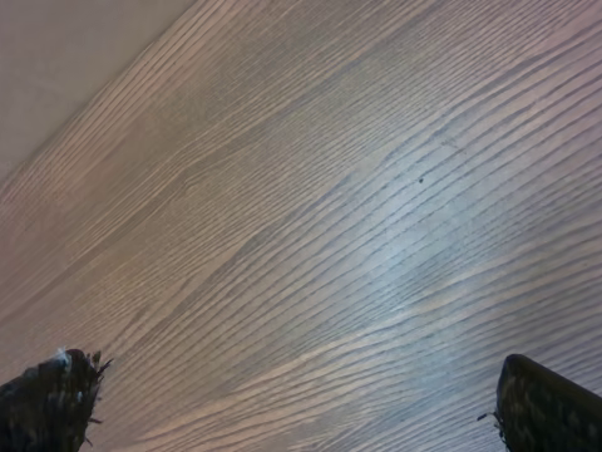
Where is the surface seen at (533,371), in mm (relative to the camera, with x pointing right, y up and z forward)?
(48, -30, 84)

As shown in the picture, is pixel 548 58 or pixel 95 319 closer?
pixel 548 58

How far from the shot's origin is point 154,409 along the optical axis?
1.414 ft

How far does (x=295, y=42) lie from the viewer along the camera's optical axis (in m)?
0.385

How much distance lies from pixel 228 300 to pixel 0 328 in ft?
1.160

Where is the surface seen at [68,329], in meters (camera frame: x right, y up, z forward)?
(-0.278, -0.124, 0.484)

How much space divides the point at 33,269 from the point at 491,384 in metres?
0.529

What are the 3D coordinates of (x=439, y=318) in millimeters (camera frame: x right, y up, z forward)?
(112, -74, 327)

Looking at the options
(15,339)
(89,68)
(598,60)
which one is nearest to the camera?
(598,60)

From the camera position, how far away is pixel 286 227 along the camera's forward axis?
1.251 feet

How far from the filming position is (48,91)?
450 mm

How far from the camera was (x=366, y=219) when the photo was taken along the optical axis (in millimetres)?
353

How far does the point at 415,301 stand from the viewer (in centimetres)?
33.5

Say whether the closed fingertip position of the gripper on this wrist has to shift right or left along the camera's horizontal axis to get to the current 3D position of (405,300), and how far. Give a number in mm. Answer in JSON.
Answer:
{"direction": "right", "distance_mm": 87}

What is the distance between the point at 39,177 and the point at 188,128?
0.233 metres

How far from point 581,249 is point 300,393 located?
0.257 meters

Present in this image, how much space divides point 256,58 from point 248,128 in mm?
70

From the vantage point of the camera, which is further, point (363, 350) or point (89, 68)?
point (89, 68)

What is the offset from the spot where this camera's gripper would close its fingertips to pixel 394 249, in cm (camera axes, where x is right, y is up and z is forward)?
(7.8, 1.5, 24.8)

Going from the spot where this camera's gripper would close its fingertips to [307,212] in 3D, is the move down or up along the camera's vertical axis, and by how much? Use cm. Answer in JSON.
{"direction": "up", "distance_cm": 4.6}

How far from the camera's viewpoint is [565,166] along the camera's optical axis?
298 millimetres

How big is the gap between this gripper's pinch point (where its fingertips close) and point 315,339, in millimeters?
280

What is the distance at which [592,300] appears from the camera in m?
0.288

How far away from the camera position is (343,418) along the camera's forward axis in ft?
1.163

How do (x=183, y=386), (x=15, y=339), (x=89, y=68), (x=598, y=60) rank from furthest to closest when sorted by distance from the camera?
(x=15, y=339)
(x=89, y=68)
(x=183, y=386)
(x=598, y=60)

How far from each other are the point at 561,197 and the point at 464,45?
0.142m

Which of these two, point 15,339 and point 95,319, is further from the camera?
point 15,339
